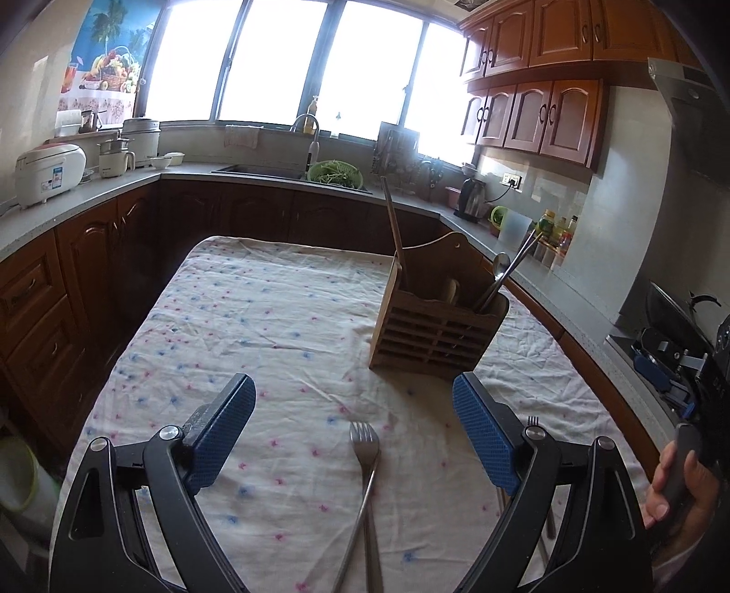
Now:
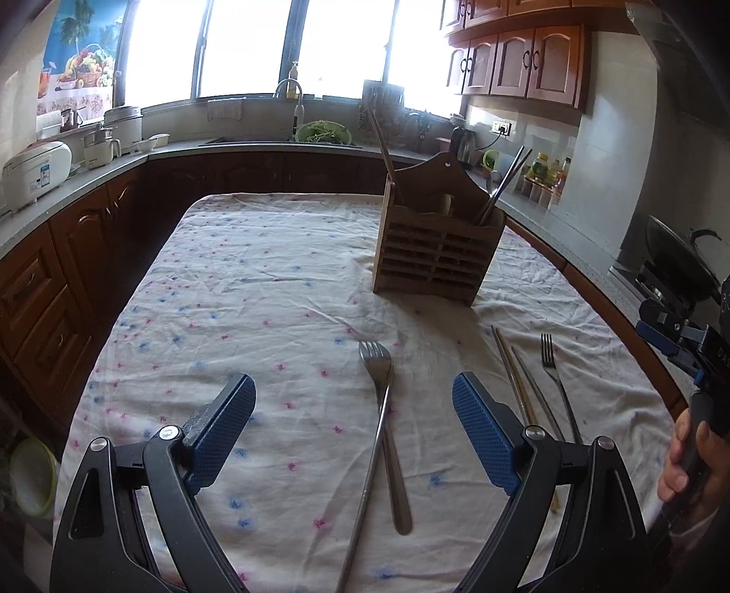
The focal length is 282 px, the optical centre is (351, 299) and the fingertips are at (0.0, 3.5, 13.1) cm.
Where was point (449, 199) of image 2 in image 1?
[454, 286]
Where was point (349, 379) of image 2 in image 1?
[338, 461]
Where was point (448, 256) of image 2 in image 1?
[446, 341]
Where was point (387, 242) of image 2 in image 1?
[388, 324]
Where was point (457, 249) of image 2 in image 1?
[456, 335]
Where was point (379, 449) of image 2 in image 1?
[360, 527]
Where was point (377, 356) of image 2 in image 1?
[366, 440]
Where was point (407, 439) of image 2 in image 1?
[386, 520]
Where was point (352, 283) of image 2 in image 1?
[350, 357]
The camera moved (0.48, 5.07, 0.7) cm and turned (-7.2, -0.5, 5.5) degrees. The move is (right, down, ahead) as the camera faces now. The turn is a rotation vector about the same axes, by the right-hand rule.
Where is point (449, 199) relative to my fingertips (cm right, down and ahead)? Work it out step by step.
Same point in image 1: (454, 286)
Lens distortion: too large to triangulate
Depth by eye ≈ 29.0 cm
Right of the camera ≈ 11.1 cm
Down from the camera ≈ -11.3 cm
From the fingertips = (right, down, depth) - fingertips = (11.1, -11.3, 29.0) - (0.0, 3.5, 13.1) = (11.1, -14.8, 15.9) cm
Between the fingers? no
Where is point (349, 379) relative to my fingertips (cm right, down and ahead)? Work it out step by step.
Same point in image 1: (338, 461)
Lens distortion: too large to triangulate
Depth by eye ≈ 24.5 cm
Right of the camera ≈ -0.1 cm
Down from the camera ≈ 7.2 cm
From the fingertips = (right, down, depth) - fingertips = (-0.1, 7.2, 24.5) - (0.0, 3.5, 13.1) = (-0.1, 3.7, 11.4) cm
Between the fingers? no
